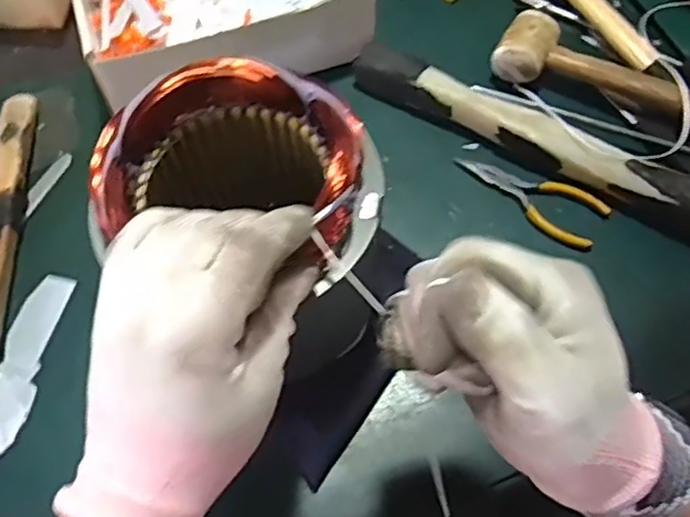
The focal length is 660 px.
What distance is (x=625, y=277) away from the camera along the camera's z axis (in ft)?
1.714

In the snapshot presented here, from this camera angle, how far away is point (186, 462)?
0.267 m

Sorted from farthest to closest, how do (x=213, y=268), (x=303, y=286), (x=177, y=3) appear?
(x=177, y=3) → (x=303, y=286) → (x=213, y=268)

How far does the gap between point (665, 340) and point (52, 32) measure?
2.025ft

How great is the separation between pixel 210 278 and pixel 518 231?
32.0 centimetres

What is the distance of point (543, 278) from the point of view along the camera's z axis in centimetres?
24.6

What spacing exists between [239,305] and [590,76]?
422mm

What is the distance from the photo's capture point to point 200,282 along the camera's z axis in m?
0.261

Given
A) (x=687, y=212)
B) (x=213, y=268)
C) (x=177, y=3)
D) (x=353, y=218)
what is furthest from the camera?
(x=177, y=3)

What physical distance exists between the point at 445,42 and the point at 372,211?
1.046 ft

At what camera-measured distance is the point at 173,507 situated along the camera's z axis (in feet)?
0.893

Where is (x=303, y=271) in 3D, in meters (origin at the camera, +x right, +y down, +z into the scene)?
(-0.020, 0.006, 0.309)

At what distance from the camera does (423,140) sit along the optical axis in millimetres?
548

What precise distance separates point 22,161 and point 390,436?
1.169 feet

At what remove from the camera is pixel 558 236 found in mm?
502

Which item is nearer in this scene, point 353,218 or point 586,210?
point 353,218

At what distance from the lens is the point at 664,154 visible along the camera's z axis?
0.521 metres

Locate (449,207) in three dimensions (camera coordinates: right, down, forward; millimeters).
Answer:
(84, -42, 529)

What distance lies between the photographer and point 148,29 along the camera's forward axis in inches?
21.58

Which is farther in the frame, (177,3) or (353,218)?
(177,3)

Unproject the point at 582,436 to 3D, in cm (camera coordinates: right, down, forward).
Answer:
(8.6, 6.4, 24.3)

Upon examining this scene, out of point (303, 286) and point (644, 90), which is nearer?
point (303, 286)

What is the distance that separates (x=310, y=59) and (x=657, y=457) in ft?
1.389
